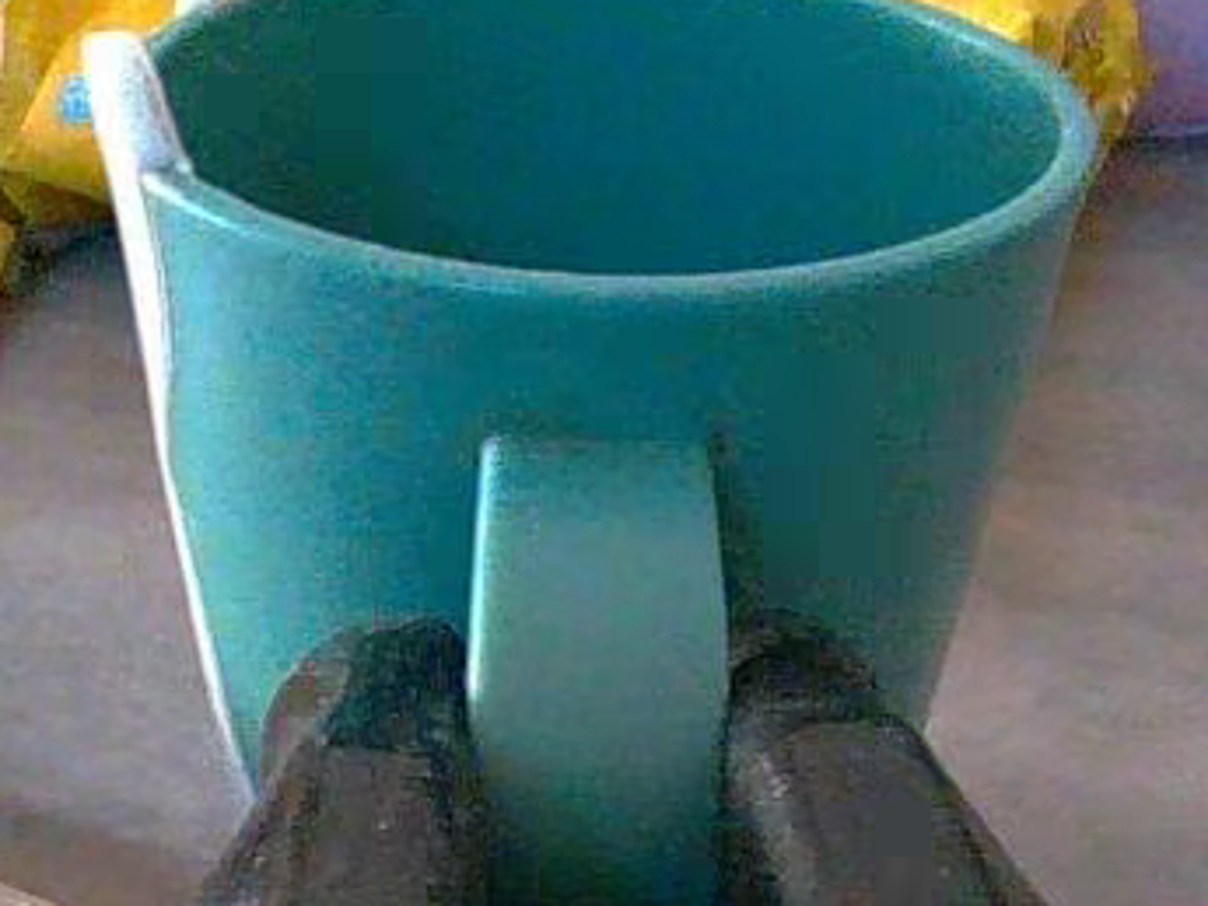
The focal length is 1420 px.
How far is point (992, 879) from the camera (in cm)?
6.6
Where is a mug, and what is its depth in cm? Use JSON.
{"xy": [596, 299], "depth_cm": 8.3}
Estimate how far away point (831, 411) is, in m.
0.09
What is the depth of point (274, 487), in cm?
10.2
